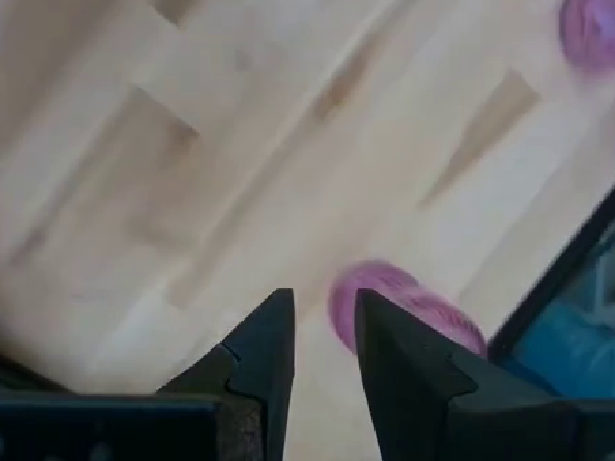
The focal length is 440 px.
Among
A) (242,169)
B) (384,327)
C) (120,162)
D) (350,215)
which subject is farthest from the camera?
(350,215)

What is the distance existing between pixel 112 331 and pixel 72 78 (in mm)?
155

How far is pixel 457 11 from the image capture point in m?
0.293

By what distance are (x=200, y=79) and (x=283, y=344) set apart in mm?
223

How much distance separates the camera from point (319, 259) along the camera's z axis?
0.999ft

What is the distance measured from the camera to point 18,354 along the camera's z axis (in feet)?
0.868

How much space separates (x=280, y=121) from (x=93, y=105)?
111mm

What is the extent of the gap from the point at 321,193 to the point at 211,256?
0.083 metres

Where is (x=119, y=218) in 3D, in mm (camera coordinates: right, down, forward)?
(-115, -8, 264)

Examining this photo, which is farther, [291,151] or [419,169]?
[419,169]

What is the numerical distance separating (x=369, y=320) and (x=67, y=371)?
26.0 centimetres

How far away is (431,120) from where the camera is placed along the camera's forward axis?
0.999 ft

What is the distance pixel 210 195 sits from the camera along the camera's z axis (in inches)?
10.86

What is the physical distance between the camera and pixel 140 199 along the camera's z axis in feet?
0.870

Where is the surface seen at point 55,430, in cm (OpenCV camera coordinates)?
(-2.0, 1.6, 3.4)

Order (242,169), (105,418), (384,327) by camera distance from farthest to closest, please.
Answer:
(242,169) > (384,327) > (105,418)

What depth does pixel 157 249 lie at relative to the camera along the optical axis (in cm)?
27.4

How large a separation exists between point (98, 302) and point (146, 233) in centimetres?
5.4

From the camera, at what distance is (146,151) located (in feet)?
0.853

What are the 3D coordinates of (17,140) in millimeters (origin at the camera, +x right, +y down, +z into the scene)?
(-164, -51, 240)

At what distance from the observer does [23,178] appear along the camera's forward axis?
245mm

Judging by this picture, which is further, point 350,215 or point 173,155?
point 350,215

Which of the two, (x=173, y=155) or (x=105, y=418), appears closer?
(x=105, y=418)
